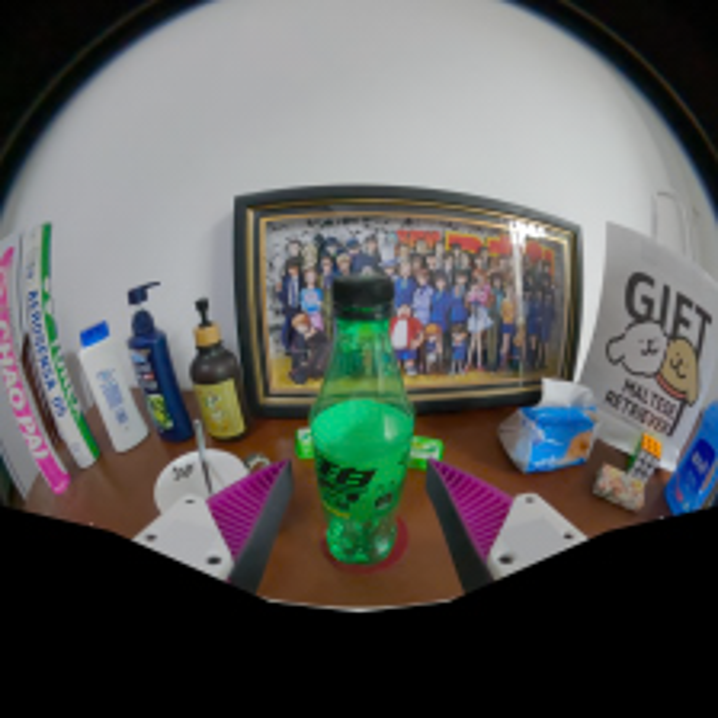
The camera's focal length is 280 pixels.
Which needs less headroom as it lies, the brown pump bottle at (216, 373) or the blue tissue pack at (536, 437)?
the blue tissue pack
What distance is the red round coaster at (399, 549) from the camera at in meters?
0.231 meters
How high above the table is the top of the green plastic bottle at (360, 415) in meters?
0.248 meters
